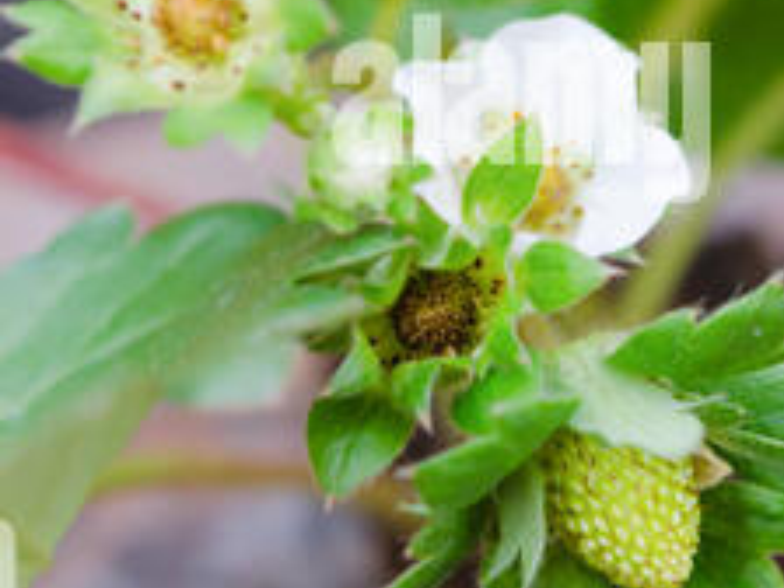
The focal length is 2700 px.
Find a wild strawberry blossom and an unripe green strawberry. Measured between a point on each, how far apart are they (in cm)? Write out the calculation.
Wild strawberry blossom: pixel (568, 124), depth ≈ 20.7 cm
Unripe green strawberry: pixel (624, 512), depth ≈ 18.9 cm
Difference across the image ≈ 2.8 cm
Depth difference = 20.7 − 18.9 = 1.8 cm
Total distance = √(difference across the image² + depth difference²) = √(2.8² + 1.8²) = 3.3 cm
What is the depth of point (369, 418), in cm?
19.5
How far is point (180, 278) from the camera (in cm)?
20.9
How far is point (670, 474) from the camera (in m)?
0.193
